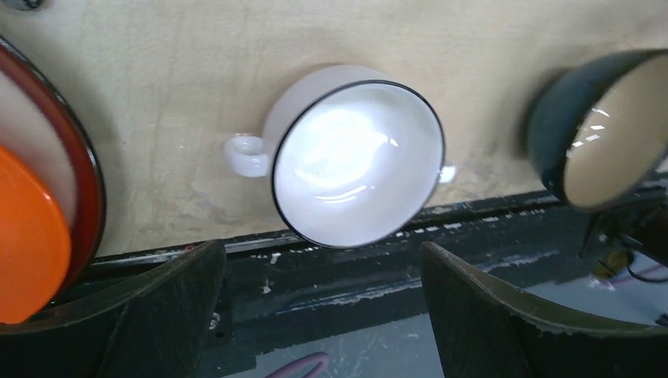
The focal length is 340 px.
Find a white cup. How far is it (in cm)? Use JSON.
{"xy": [349, 150], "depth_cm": 24.6}
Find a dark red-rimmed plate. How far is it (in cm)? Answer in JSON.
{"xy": [17, 67], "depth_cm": 14.6}
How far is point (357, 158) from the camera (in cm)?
25.1
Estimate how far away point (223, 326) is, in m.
0.274
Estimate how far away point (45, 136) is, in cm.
16.8
